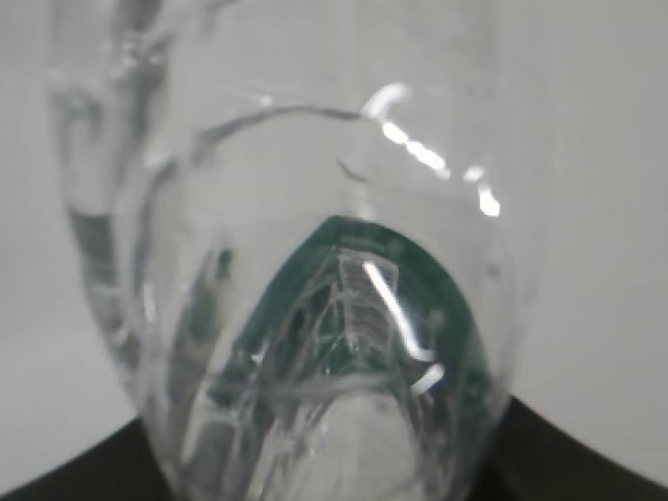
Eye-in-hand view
What depth would a depth sensor at the camera report for the spot at pixel (41, 289)? -> I'd estimate 10.6 inches.
How far does the spot at pixel (15, 389) lie from the point of view of this shot? -> Around 10.4 inches.
Based on this photo, what's the distance between the spot at pixel (50, 335) and the spot at pixel (15, 389)? -> About 1.2 inches apart.
Who's closer to the camera, the spot at pixel (72, 387) or the spot at pixel (23, 263)? -> It looks like the spot at pixel (23, 263) is nearer.
The spot at pixel (50, 335) — depth? -> 11.1 inches.
Find the depth of the spot at pixel (50, 321). -> The camera is 11.0 inches from the spot at pixel (50, 321).
Straight-line distance, the spot at pixel (72, 387) to the spot at pixel (41, 289)? -> Roughly 2.8 inches in a straight line.
Depth to the spot at pixel (18, 389), please. -> Roughly 10.4 inches from the viewpoint.
